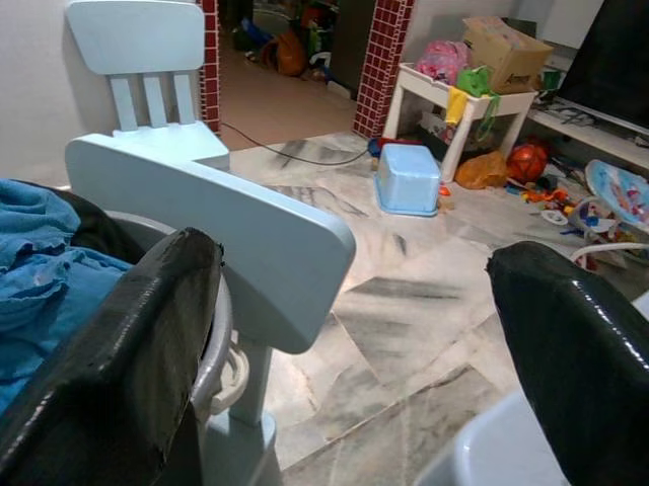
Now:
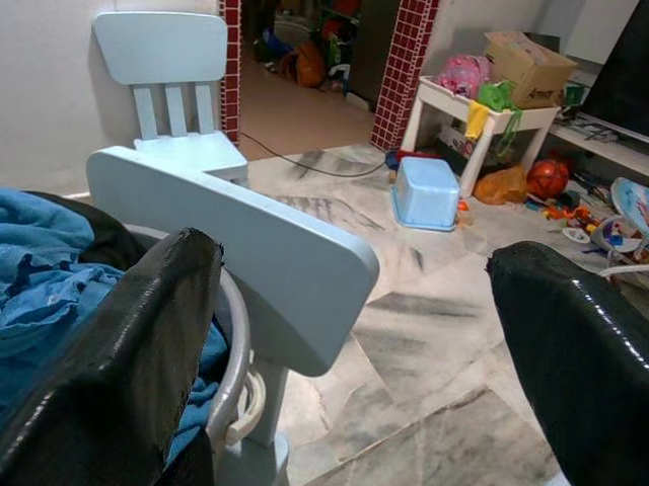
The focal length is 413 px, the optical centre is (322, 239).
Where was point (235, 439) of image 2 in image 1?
[220, 409]
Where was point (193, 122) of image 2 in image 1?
[172, 112]
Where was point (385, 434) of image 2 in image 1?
[372, 413]
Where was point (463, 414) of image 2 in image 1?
[447, 391]
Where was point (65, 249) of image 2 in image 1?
[51, 235]
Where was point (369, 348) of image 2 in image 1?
[354, 332]
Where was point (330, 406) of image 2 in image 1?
[317, 389]
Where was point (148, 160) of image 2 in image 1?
[128, 147]
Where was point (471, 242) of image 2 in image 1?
[452, 226]
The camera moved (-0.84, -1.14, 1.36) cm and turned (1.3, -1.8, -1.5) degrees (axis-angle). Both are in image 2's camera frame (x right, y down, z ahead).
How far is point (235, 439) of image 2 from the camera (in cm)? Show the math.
Same point in image 1: (220, 409)
Lens distortion: small
Corrected for the turn = (220, 409) rotated by (-1.3, 1.8, 1.5) degrees = (228, 416)
Disparity in y = 416 - 439 = -23 px
Pixels from centre = 416 - 239 = 177 px
Depth = (focal length * move down - pixels from centre * move ahead) / disparity = (413 * (-1.14) - 177 * 1.36) / (-23) = (-470.82 - 240.72) / (-23) = -711.54 / (-23) = 30.9 cm
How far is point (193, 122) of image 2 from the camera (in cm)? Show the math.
Same point in image 1: (172, 112)
Lens distortion: small
Corrected for the turn = (172, 112) rotated by (-1.3, 1.8, 1.5) degrees = (191, 120)
Disparity in x = 191 - 193 = -2 px, too small to triangulate
Depth by eye ~ 140.6 cm
